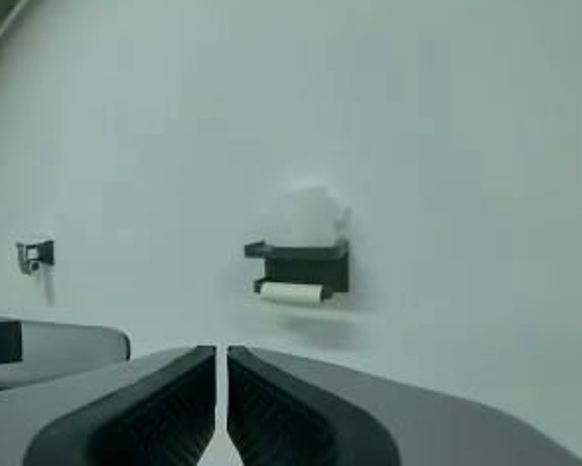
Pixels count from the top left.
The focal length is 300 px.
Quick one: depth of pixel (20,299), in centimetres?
113.8 centimetres
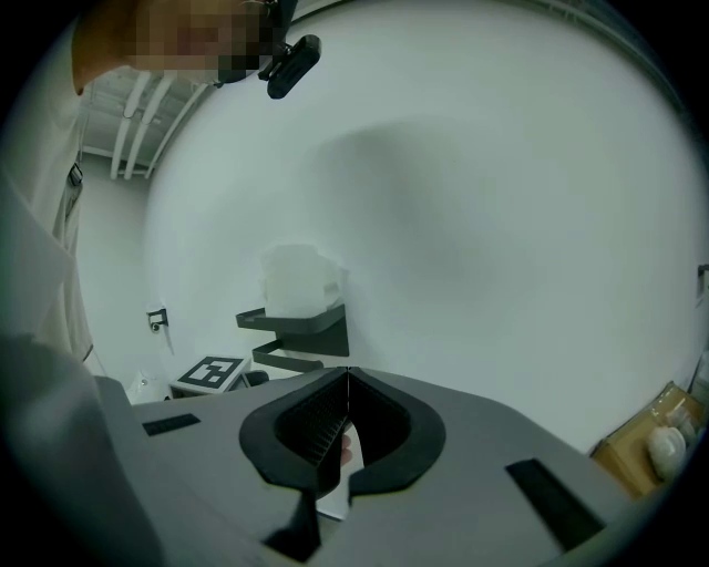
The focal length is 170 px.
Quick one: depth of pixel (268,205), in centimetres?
32.4 centimetres
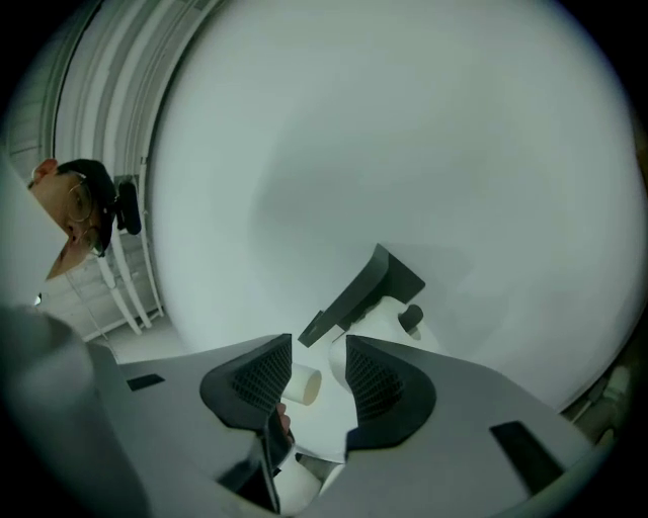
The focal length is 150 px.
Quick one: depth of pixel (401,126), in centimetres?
16.0 centimetres
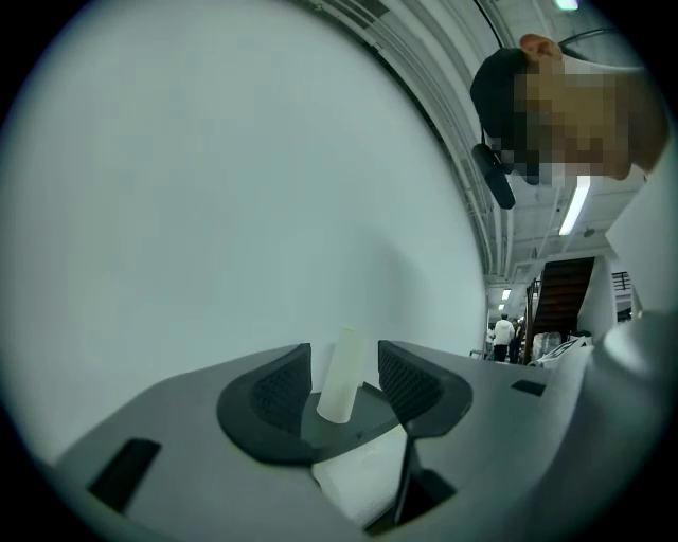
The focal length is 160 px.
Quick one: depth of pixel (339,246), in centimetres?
22.6 centimetres
